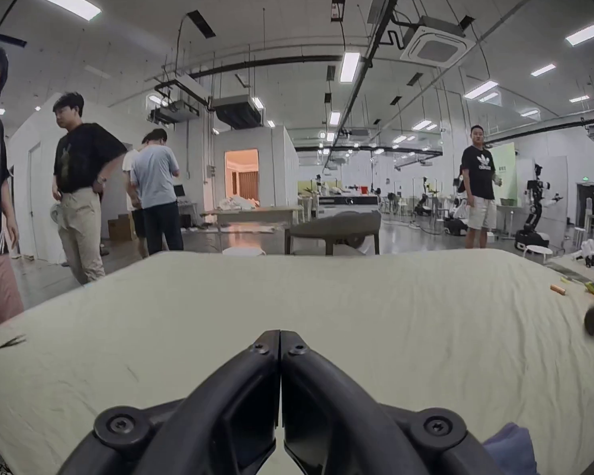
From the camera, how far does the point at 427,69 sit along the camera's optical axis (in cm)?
540.4

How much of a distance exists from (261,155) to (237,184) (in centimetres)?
127.8

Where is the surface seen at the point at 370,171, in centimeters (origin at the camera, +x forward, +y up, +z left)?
(758.4, 230.8, -262.3)

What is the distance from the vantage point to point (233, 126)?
6.26 meters

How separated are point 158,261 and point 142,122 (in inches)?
226.48

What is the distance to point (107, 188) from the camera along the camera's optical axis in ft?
14.55

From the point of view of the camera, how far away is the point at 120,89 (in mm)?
4868

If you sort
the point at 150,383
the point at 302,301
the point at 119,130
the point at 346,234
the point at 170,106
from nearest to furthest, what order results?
the point at 150,383 → the point at 302,301 → the point at 346,234 → the point at 119,130 → the point at 170,106

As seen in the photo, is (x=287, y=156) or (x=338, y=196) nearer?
(x=338, y=196)

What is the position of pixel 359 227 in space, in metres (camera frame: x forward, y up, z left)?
(1.255, 0.053, -0.355)

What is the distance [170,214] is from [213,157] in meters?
5.57

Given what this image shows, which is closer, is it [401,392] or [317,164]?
[401,392]

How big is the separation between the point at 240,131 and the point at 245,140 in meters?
0.34

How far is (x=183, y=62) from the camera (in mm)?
4702

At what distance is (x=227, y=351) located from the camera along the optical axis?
397mm

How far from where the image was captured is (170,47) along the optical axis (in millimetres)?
4004

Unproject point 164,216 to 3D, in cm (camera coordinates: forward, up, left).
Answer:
(192.8, 20.2, 126.6)

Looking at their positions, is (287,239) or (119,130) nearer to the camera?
(287,239)

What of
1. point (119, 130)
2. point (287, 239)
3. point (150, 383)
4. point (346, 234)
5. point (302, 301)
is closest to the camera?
point (150, 383)

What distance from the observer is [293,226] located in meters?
1.45

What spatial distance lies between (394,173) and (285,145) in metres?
3.93

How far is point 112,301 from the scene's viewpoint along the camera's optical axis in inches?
20.72

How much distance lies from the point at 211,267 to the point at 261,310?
43.7cm
